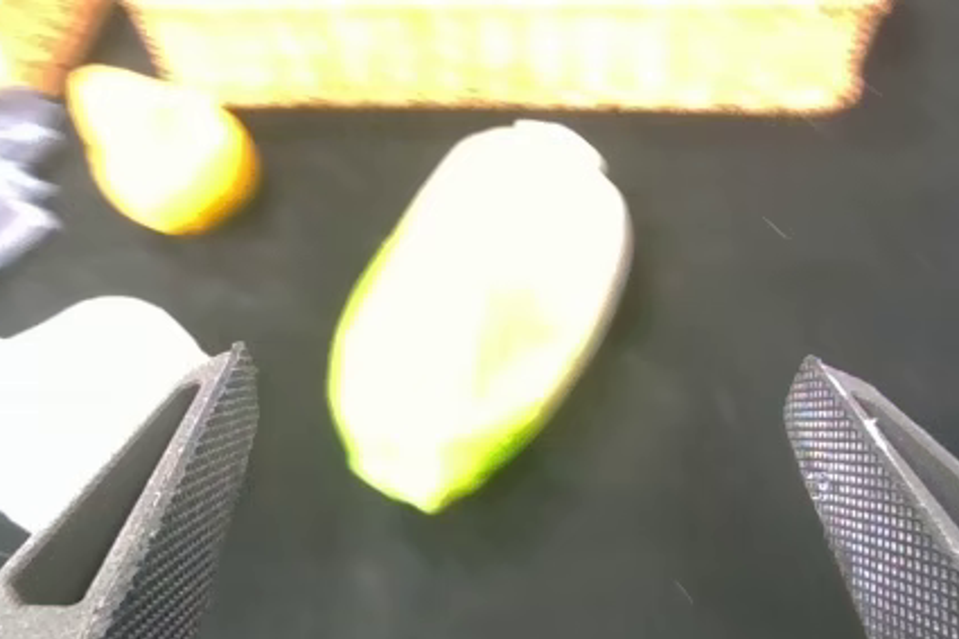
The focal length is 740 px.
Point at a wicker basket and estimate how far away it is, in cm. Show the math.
Position in the image: (635, 55)
Opposite edges: (154, 56), (863, 56)
Size in the image = 863 − 154 = 709 px
Real size ≈ 38.3 cm
Distance = focal length × real size ÷ size in the image = 740 × 38.3 ÷ 709 = 40.0 cm
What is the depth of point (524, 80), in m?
0.396
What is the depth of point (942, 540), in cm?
8.8
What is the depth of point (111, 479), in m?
0.098
